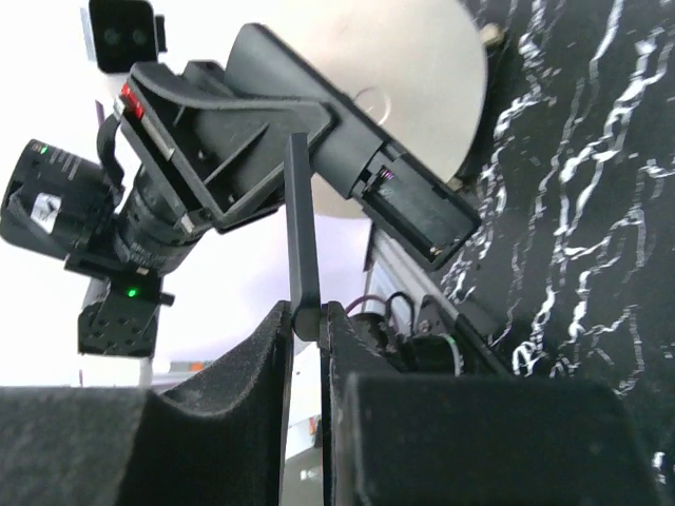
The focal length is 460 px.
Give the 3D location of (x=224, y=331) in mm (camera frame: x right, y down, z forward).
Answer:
(-198, 137, 795)

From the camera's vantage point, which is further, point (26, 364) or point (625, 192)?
point (26, 364)

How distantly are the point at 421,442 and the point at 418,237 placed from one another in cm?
18.1

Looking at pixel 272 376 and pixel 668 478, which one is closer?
pixel 272 376

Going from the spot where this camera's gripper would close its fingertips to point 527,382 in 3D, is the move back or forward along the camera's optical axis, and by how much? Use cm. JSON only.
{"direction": "back", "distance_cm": 11.5}

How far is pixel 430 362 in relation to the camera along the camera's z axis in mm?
479

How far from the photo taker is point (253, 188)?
9.08 inches

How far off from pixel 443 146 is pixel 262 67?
0.283 m

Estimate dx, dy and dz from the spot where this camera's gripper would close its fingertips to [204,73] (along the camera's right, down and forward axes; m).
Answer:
(-0.068, -0.124, 0.117)

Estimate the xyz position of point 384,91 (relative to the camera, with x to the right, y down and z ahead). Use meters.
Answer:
(0.043, -0.149, 0.422)

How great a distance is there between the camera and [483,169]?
0.479 meters

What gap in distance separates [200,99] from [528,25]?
0.330 meters

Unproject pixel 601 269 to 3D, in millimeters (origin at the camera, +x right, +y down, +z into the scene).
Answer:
(191, 12, 331)

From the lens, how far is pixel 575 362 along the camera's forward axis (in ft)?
1.153

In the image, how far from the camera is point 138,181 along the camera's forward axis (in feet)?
0.932

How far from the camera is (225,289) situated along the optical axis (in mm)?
760

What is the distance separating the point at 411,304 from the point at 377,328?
0.556ft

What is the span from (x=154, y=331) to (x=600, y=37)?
0.402 metres

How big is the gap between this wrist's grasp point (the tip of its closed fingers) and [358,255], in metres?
0.652

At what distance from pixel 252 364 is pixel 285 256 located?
0.675m

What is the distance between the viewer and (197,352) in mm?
800

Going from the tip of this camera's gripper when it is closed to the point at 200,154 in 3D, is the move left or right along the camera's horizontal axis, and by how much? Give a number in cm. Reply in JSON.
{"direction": "left", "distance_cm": 6.3}

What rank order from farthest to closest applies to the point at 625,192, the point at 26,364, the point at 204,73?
the point at 26,364 → the point at 625,192 → the point at 204,73

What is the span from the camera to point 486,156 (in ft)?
1.555

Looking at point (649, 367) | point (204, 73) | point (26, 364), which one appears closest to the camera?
point (204, 73)

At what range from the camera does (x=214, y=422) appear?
0.048 meters

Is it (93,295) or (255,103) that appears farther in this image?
(93,295)
